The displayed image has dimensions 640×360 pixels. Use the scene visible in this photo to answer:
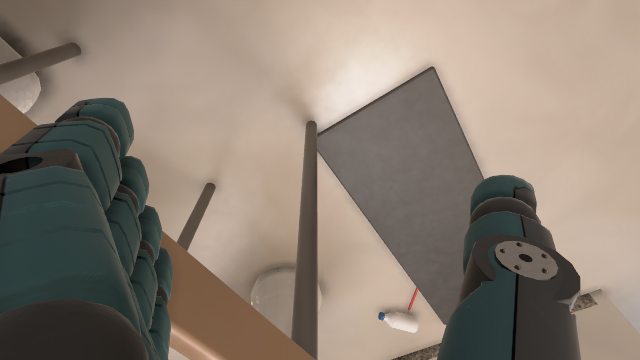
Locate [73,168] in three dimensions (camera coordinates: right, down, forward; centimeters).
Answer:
(-6.5, -0.3, 8.8)

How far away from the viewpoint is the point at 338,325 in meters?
1.59

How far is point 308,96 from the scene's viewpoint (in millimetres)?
991

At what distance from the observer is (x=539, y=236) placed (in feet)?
0.41

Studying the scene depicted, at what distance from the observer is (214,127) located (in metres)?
1.04

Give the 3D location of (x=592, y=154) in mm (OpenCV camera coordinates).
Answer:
(900, -84, 1104)

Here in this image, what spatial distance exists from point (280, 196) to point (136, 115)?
0.52 metres

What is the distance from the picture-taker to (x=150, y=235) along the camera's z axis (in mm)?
161

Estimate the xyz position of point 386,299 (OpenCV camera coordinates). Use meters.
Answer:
(0.297, 0.534, 1.495)

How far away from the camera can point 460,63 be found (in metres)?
0.94

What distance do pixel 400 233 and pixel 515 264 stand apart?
1.19 meters

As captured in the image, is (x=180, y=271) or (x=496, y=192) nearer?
(x=496, y=192)

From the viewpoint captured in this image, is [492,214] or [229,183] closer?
[492,214]

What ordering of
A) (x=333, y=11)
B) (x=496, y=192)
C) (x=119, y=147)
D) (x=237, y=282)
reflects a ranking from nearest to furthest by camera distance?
1. (x=119, y=147)
2. (x=496, y=192)
3. (x=333, y=11)
4. (x=237, y=282)

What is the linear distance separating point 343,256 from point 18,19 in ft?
4.06

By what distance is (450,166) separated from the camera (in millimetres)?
1104

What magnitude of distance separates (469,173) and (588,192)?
1.518 ft

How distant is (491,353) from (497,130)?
1.12m

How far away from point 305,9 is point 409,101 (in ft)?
1.26

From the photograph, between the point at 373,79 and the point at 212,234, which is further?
the point at 212,234

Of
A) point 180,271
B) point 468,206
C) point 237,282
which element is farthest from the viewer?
point 237,282

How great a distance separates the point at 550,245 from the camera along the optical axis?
12.3cm

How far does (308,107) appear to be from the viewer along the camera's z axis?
1.01m
